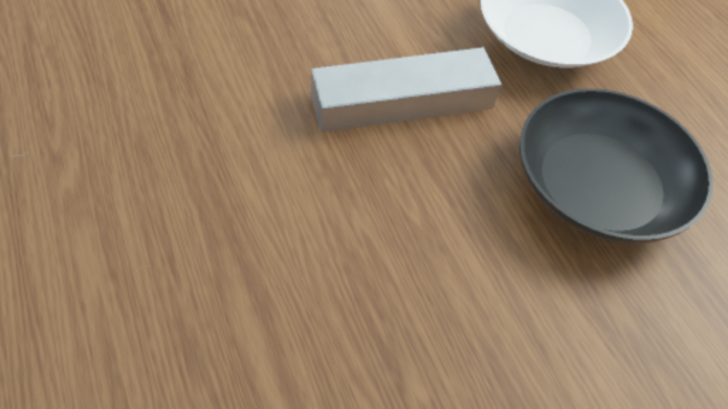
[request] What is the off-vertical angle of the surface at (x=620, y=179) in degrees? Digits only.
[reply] 90
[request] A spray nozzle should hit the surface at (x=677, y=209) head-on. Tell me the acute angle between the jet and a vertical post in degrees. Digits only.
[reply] 42
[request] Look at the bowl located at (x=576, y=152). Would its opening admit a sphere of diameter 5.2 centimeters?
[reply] Yes.
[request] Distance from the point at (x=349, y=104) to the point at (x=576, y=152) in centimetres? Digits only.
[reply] 13.3
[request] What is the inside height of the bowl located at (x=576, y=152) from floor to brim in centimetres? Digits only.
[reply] 2.0
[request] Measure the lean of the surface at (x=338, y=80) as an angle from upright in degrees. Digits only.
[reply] 90
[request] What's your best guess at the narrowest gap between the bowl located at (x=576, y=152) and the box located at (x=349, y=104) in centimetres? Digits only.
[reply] 2.6
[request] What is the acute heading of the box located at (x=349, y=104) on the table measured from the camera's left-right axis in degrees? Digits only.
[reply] 14
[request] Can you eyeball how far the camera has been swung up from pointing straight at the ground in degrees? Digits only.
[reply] 34
